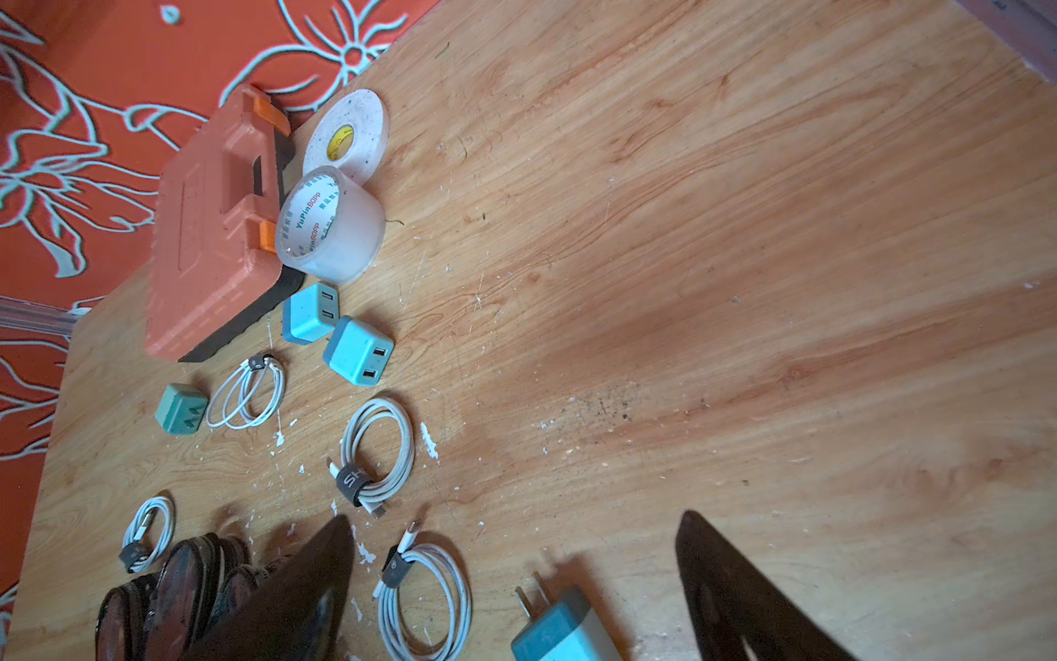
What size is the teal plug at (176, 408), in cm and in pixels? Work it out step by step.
Actual size ~ 5.0 cm
Edges: (159, 402), (202, 418)
Size in the image = sqrt((202 - 159)**2 + (418 - 402)**2) = 46 px
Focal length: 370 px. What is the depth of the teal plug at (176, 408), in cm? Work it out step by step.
Depth = focal length * actual size / size in the image = 370 * 5.0 / 46 = 40.2 cm
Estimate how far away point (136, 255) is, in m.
0.62
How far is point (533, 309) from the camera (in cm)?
26.4
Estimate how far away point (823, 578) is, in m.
0.17
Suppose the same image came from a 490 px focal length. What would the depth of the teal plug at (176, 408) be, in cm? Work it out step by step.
Depth = focal length * actual size / size in the image = 490 * 5.0 / 46 = 53.3 cm
